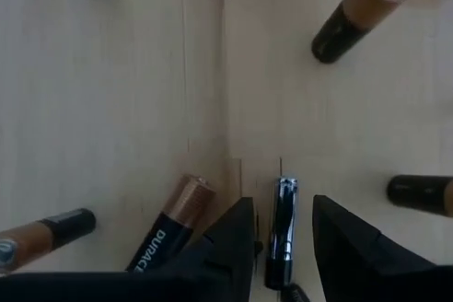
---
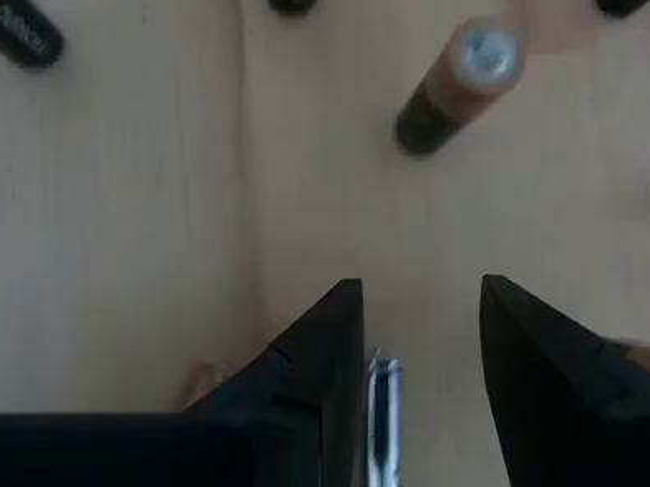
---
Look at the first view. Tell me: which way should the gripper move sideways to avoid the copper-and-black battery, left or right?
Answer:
right
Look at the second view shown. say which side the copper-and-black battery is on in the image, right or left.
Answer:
right
